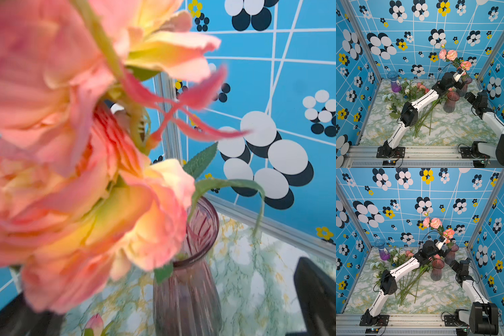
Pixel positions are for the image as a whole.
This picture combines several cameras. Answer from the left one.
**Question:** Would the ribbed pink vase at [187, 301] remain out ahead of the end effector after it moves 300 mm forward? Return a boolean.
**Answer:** false

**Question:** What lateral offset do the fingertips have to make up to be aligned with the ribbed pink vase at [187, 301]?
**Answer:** right by 1.2 cm

